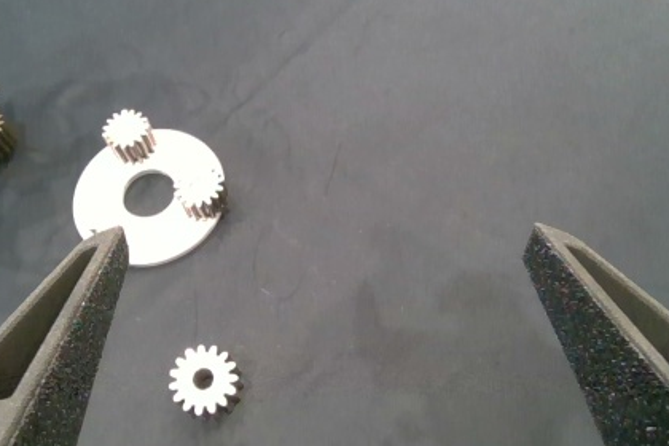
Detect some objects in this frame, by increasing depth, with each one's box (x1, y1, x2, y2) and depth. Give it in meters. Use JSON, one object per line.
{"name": "silver metal gear", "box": [169, 346, 241, 417], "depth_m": 0.403}
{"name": "silver metal gear", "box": [175, 172, 228, 220], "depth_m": 0.429}
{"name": "white ring plate", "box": [73, 129, 223, 266], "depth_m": 0.448}
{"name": "silver metal gear", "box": [102, 110, 156, 162], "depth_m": 0.451}

